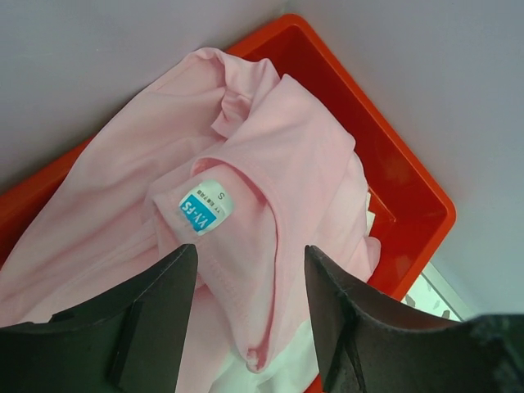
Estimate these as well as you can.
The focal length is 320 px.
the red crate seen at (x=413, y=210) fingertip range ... 29.5 cm
